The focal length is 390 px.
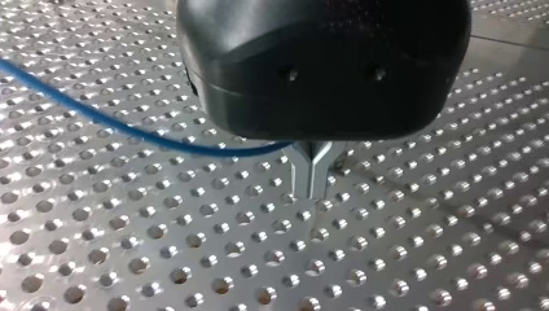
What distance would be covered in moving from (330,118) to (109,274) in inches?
5.50

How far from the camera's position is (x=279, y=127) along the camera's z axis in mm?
91

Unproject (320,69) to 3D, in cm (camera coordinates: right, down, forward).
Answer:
(0.9, -1.9, 7.9)

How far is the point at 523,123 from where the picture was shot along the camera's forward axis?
29.1 centimetres

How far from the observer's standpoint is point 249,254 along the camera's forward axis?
192mm

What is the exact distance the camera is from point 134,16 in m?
0.36

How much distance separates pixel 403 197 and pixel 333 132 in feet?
0.49

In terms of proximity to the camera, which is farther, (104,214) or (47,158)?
(47,158)

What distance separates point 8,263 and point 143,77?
15.8cm

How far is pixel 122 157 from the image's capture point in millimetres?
231

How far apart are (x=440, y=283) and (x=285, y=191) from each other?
0.299 ft

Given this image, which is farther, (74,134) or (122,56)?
(122,56)

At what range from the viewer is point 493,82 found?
330 mm

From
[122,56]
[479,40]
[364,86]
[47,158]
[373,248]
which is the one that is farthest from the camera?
[479,40]

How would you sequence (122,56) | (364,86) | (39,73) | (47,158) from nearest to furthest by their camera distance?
1. (364,86)
2. (47,158)
3. (39,73)
4. (122,56)

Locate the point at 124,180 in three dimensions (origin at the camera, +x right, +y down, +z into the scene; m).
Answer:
(-0.085, 0.009, 0.219)

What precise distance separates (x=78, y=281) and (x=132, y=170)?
69 millimetres

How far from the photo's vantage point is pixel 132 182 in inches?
8.58

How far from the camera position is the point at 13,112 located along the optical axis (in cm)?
25.1

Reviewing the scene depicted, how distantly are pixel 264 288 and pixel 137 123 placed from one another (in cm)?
13.8

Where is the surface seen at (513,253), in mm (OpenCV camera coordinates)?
(123, 47, 206)

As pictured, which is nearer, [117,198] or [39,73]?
[117,198]

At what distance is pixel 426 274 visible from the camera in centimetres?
19.3
